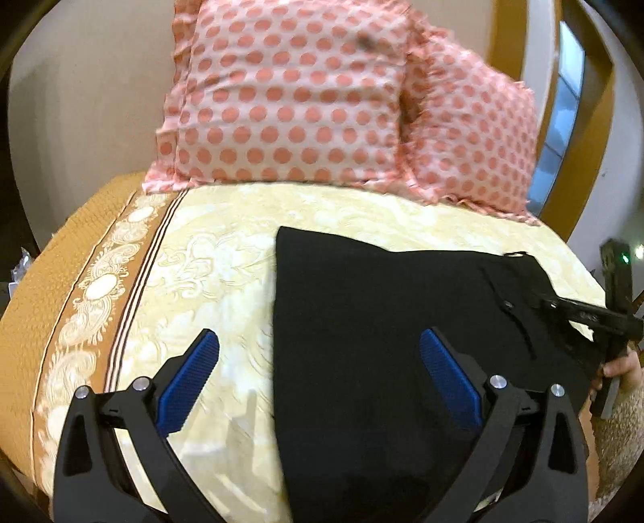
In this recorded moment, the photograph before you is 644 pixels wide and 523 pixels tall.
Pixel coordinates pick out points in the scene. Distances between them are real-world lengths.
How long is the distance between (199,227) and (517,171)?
65.7 cm

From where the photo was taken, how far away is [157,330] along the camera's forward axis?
0.16 m

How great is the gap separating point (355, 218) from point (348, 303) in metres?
0.17

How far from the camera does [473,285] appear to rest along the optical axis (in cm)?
22.2

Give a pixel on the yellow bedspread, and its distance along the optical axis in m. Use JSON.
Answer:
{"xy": [226, 274], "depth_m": 0.226}

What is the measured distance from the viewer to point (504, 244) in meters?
0.36

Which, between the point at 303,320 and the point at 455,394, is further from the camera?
the point at 303,320

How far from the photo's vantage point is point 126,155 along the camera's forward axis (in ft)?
1.33

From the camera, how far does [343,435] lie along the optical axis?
0.395 feet

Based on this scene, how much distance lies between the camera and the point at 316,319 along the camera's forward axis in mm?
183

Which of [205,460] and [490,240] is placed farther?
[490,240]

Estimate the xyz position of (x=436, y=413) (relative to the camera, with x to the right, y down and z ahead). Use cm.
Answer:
(7.8, 10.1, 13.3)

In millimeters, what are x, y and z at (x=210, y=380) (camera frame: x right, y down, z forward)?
(-77, 80, 145)

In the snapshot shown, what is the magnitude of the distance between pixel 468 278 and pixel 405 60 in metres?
0.43

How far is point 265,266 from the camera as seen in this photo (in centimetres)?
24.0

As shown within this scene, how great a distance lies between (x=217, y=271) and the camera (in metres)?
0.23

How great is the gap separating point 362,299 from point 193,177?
354 mm

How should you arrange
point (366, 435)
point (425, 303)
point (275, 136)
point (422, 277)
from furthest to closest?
1. point (275, 136)
2. point (422, 277)
3. point (425, 303)
4. point (366, 435)
